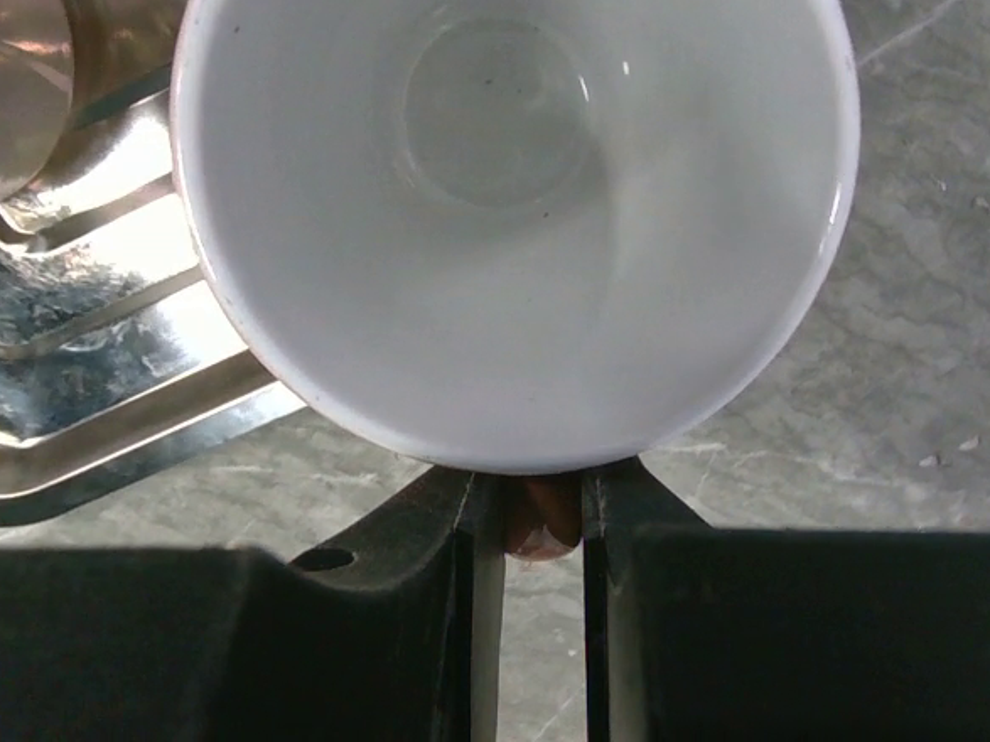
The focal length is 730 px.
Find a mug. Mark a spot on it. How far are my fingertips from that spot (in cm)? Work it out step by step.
Where the fingertips would meet: at (553, 426), depth ≈ 14.9 cm
Mug: at (516, 127), depth ≈ 13.6 cm
Forward = object depth − fingertip depth = 13.6 − 14.9 = -1.3 cm
Right of the fingertips ≈ -0.6 cm
Down from the fingertips ≈ -5.7 cm
Distance = √(forward² + right² + down²) = √((-1.3)² + (-0.6)² + (-5.7)²) = 5.9 cm
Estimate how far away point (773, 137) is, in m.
0.10
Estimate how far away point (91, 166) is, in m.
0.18
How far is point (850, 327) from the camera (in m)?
0.22
